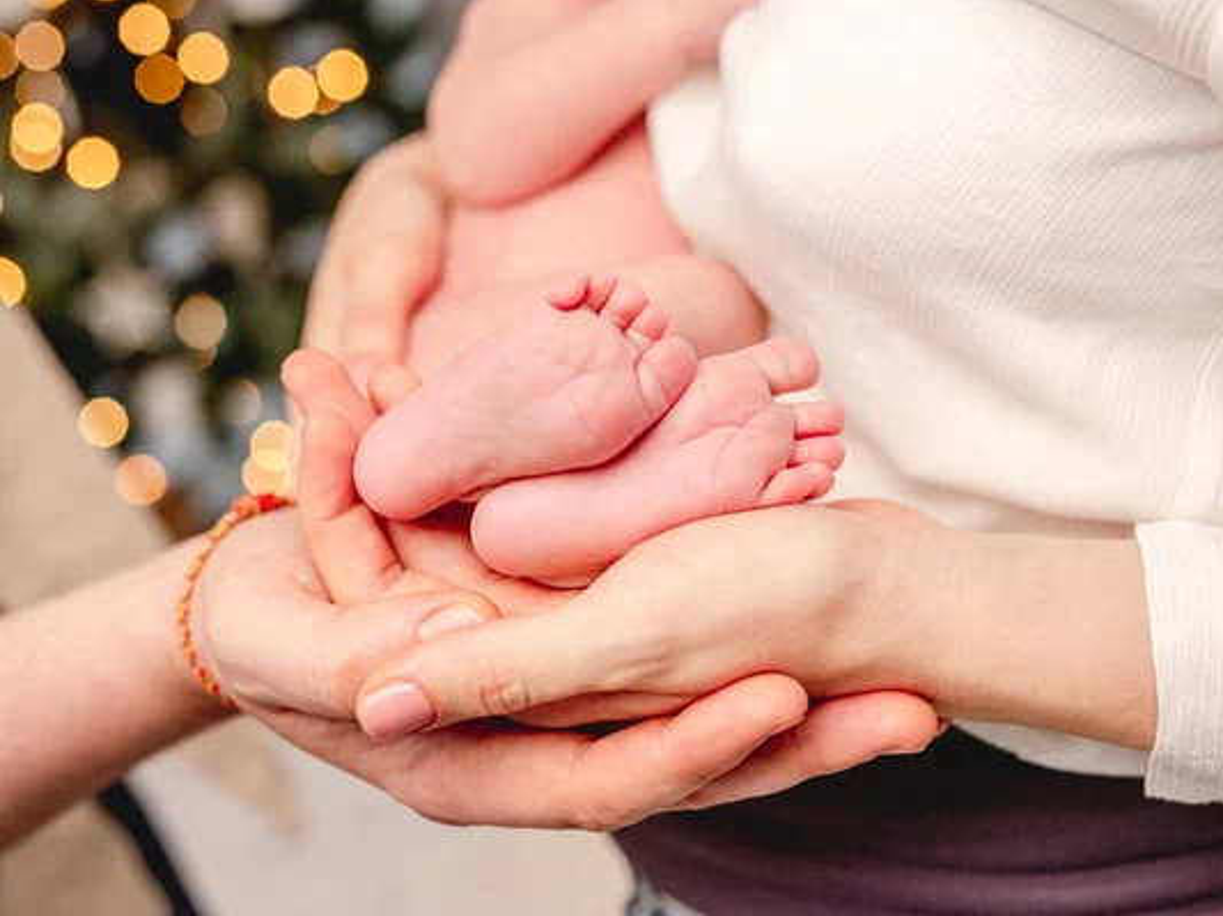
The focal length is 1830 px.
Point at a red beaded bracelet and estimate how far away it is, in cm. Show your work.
Pixel: (196, 570)
Opposite edges: (191, 671), (244, 497)
Span in pixels = √((244 - 191)² + (671 - 497)²) = 182 px
Physical span ≈ 4.4 cm
Depth = focal length · physical span / span in pixels = 1830 · 4.4 / 182 = 44.2 cm
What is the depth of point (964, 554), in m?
0.37
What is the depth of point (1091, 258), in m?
0.37
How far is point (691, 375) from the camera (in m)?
0.38
